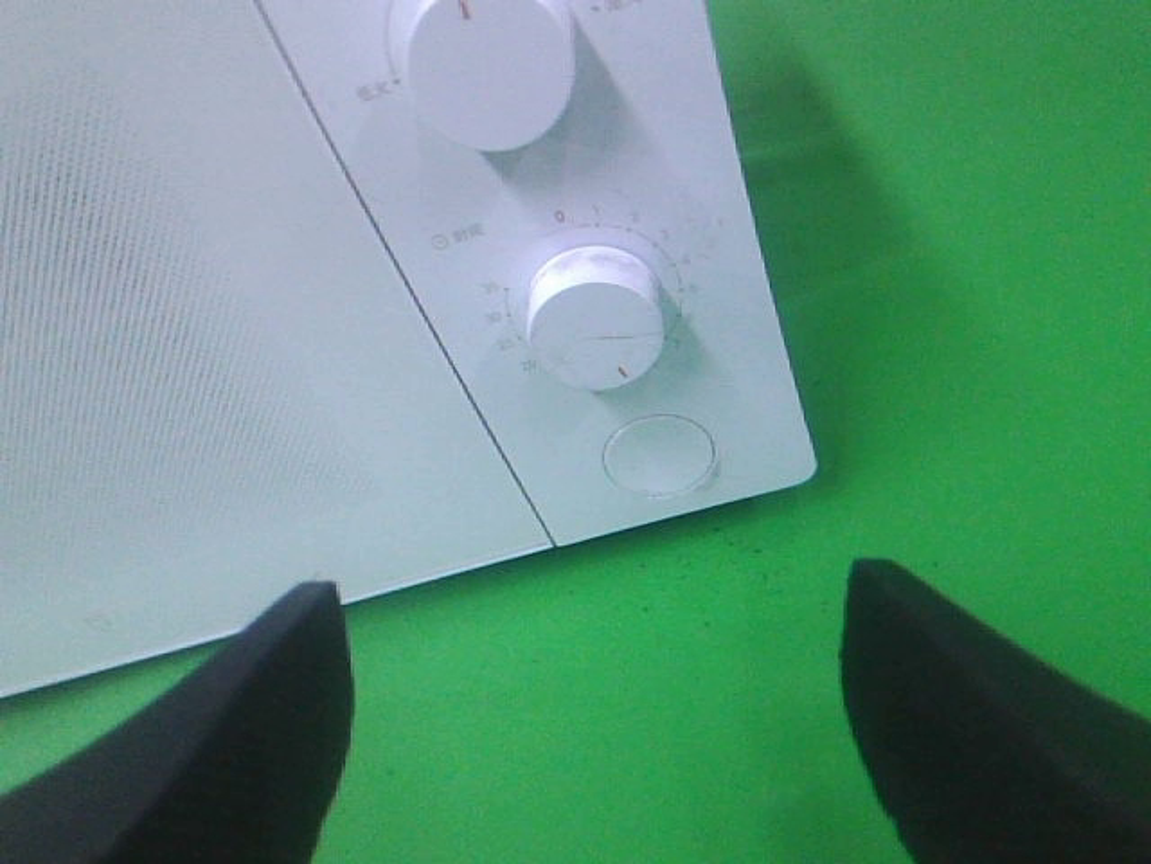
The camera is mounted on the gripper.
For my lab report, what is the width of the round button near (660, 456)?
Answer:
Just about 3.6 centimeters.
What's the camera's distance to the round button near (660, 456)?
Answer:
Roughly 28.6 centimeters.
